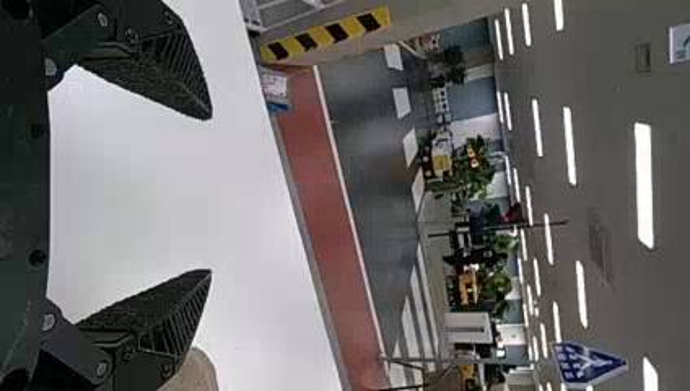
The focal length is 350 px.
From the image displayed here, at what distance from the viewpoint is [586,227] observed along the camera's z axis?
5372mm

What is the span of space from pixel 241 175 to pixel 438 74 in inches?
469.53

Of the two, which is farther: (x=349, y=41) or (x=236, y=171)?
(x=349, y=41)

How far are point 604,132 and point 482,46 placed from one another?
7.638 m

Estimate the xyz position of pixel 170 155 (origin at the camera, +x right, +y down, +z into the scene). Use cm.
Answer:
(-17.4, -3.8, 35.0)

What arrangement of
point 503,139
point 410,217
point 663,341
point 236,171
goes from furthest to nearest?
point 503,139 → point 410,217 → point 663,341 → point 236,171

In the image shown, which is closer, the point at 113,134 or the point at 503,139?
the point at 113,134

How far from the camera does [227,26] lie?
0.463m

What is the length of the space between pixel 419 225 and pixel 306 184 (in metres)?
4.549

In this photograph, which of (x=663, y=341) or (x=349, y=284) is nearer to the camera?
(x=349, y=284)

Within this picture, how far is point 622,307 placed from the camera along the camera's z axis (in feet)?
14.517

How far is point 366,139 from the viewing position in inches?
166.99

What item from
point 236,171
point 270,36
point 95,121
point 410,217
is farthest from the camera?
point 410,217

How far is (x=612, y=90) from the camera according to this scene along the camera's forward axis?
3.854m

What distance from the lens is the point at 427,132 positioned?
34.760ft

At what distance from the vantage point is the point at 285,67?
2.487 meters

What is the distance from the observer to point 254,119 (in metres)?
0.497

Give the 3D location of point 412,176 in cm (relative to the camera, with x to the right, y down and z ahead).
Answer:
(134.2, -34.3, 703.8)

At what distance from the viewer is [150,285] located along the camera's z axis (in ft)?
1.023

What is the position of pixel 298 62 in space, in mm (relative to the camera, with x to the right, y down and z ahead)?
(-335, -945, 2533)

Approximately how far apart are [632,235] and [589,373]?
6.542 ft

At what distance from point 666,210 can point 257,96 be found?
3987 mm

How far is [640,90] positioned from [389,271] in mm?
3108
